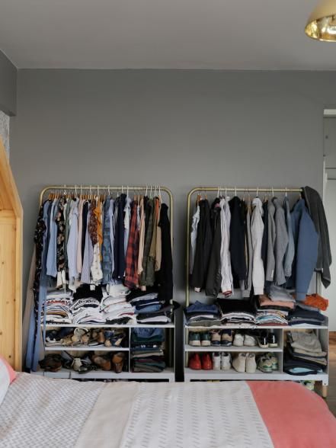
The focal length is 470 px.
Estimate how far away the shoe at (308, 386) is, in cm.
414.5
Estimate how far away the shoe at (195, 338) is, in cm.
412.1
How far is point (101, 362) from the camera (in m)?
4.125
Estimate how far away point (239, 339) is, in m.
4.133
